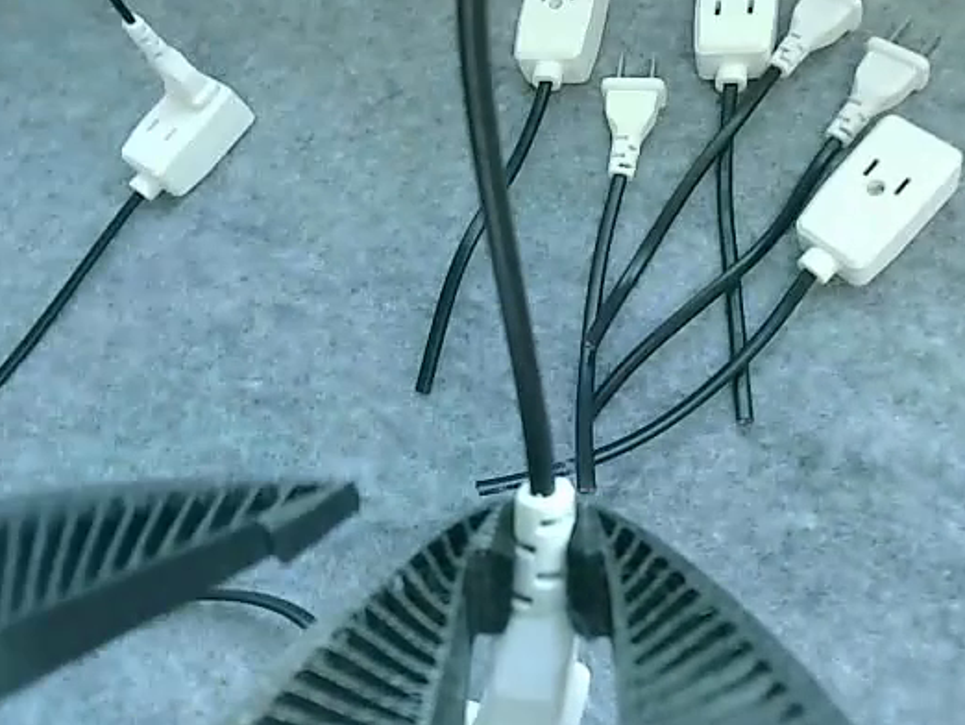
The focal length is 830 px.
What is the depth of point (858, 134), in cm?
29.1
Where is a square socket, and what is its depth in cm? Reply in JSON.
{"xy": [879, 196], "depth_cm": 25.9}
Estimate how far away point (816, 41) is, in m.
0.302
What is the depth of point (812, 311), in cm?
26.9
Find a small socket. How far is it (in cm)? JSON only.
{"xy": [561, 15], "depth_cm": 31.9}
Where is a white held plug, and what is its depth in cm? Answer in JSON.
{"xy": [531, 659], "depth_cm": 12.4}
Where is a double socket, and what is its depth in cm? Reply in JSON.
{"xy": [736, 8], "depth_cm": 29.9}
